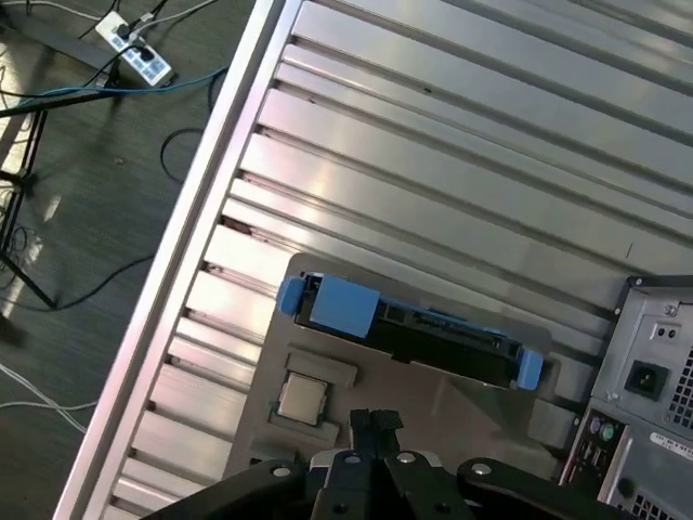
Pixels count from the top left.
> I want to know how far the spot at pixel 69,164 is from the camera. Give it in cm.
118.9 cm
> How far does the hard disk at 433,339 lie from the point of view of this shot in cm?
19.1 cm
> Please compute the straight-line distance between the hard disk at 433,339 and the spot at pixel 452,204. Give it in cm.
18.8 cm
